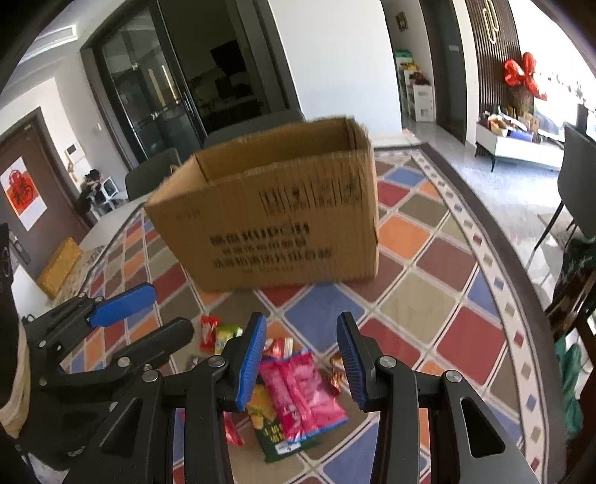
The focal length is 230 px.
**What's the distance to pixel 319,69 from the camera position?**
Approx. 96.6 centimeters.

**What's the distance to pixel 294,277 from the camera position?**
Approx. 25.9 centimeters.

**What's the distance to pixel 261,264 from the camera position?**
Approx. 24.4 centimeters.

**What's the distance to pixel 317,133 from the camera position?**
Approx. 26.6 centimeters.

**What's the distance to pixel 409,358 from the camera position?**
Approx. 18.3 centimeters.

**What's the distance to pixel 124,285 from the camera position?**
Approx. 37.5 centimeters.

